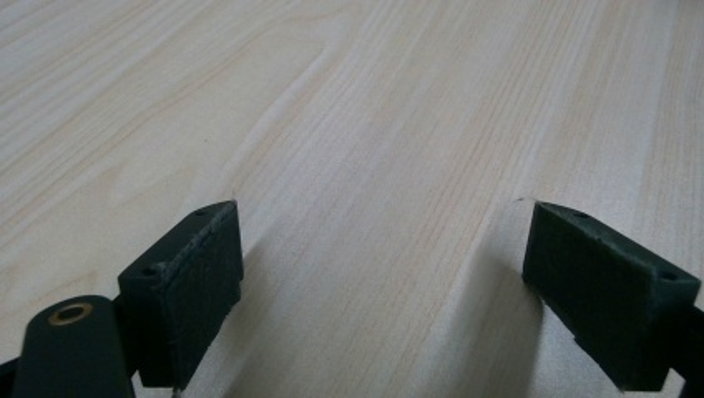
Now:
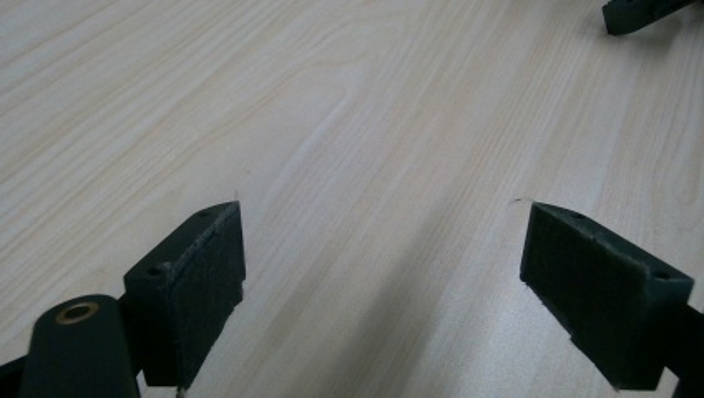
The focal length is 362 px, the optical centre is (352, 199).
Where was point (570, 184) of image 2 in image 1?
[613, 129]
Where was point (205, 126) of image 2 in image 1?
[155, 94]
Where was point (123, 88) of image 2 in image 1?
[63, 61]
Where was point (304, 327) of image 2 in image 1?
[274, 326]
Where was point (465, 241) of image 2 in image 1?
[484, 204]
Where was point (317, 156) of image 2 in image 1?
[291, 117]
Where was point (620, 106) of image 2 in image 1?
[663, 38]
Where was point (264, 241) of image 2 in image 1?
hidden
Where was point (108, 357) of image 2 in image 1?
on the gripper
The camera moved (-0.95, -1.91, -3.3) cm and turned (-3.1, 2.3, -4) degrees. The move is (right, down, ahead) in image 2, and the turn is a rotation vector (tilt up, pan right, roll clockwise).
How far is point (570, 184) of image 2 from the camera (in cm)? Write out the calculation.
Same point in image 1: (613, 129)
Lens distortion: small
With the camera's turn undone = (613, 129) rotated by (3.1, -2.3, 4) degrees = (599, 128)
Parallax in y = 128 - 184 = -56 px
Pixels from centre = 128 - 199 = -71 px
Depth = (focal length * move down - pixels from centre * move ahead) / parallax = (362 * (-1.91) - (-71) * (-3.3)) / (-56) = (-691.42 - 234.3) / (-56) = -925.72 / (-56) = 16.5 cm
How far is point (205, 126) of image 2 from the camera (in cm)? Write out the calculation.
Same point in image 1: (155, 94)
Lens distortion: small
With the camera's turn undone = (155, 94) rotated by (3.1, -2.3, 4) degrees = (141, 55)
Parallax in y = 55 - 126 = -71 px
Pixels from centre = 55 - 199 = -144 px
Depth = (focal length * move down - pixels from centre * move ahead) / parallax = (362 * (-1.91) - (-144) * (-3.3)) / (-71) = (-691.42 - 475.2) / (-71) = -1166.62 / (-71) = 16.4 cm
